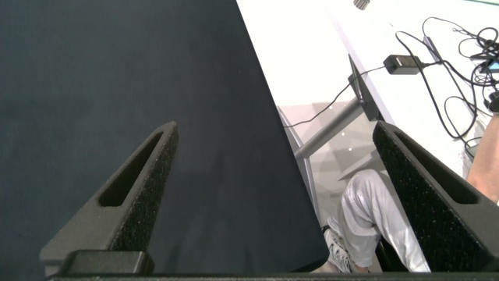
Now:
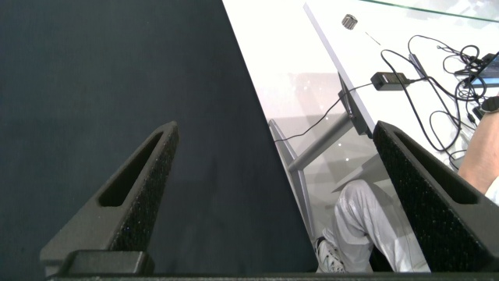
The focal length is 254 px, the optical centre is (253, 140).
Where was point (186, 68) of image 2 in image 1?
[190, 48]
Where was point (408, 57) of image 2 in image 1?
[422, 39]
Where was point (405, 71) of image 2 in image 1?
[419, 54]
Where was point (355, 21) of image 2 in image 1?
[368, 1]
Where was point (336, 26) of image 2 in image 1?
[348, 6]
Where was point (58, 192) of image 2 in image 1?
[56, 177]
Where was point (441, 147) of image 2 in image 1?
[456, 134]
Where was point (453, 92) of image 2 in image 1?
[469, 77]
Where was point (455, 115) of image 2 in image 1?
[471, 101]
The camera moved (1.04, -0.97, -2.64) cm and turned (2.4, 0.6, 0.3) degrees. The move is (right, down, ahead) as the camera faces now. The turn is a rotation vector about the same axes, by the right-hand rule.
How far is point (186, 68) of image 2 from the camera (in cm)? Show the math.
Same point in image 1: (190, 48)
Lens distortion: small
Without the rotation = (190, 48) rotated by (-2.4, -0.6, -0.3) degrees = (188, 60)
Disparity in y = 60 − 68 = -8 px, too small to triangulate
Estimated depth ≈ 55.3 cm
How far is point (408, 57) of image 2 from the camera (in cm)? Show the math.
Same point in image 1: (422, 39)
Lens distortion: small
Without the rotation = (422, 39) rotated by (-2.4, -0.6, -0.3) degrees = (415, 51)
Disparity in x = 415 − 408 = 7 px, too small to triangulate
Estimated depth ≈ 89.8 cm
